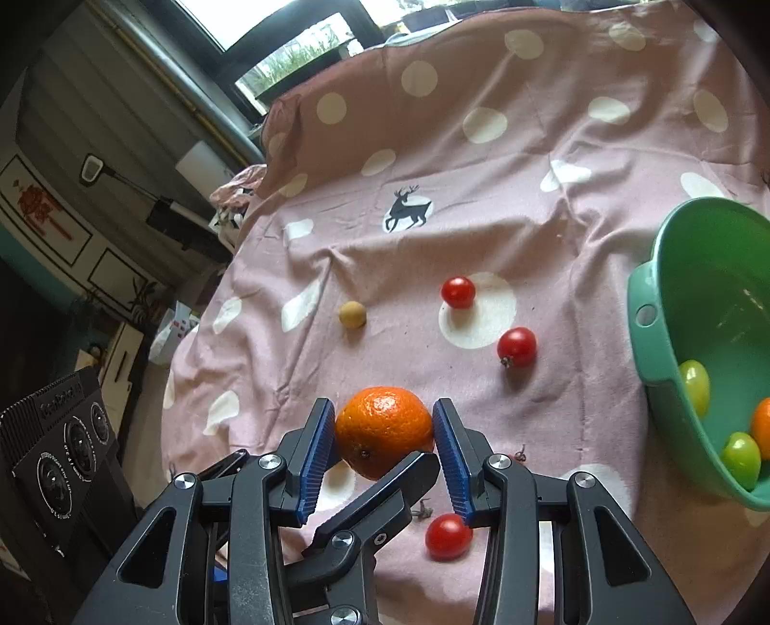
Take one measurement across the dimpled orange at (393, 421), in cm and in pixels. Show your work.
True size ≈ 4.0 cm
Edge pixels: (338, 452), (425, 405)
Size in the image = √((425 - 338)² + (452 - 405)²) = 99 px
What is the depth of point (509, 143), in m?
0.32
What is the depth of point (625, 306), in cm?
14.8
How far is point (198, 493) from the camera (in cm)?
6.0
